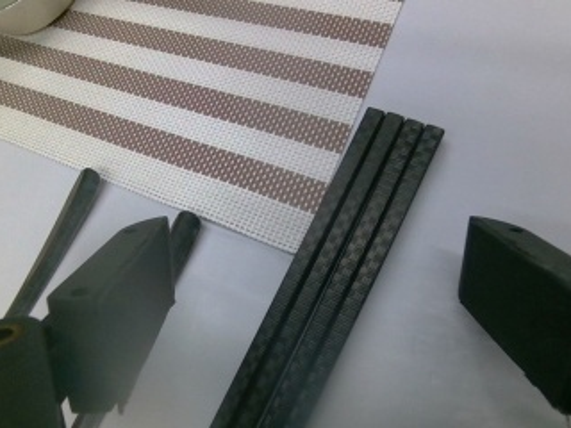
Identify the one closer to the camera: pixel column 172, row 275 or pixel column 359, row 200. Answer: Pixel column 172, row 275
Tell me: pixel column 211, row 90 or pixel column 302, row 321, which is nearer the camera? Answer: Pixel column 302, row 321
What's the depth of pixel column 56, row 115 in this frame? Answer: 0.162 m
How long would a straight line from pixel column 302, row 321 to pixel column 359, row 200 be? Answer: 0.040 m
